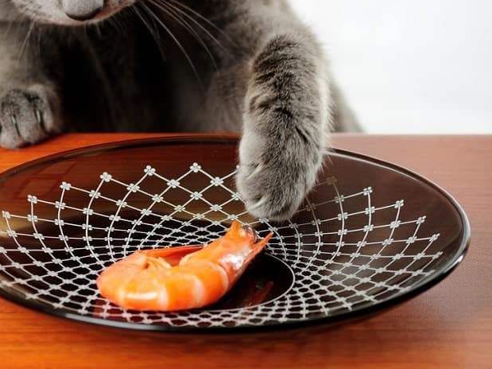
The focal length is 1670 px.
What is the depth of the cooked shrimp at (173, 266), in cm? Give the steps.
Endpoints: (98, 290), (272, 236)
True span ≈ 5.0 cm
Span in pixels = √((272 - 98)² + (290 - 236)²) = 182 px
Distance = focal length × true span / span in pixels = 1670 × 5.0 / 182 = 45.9 cm
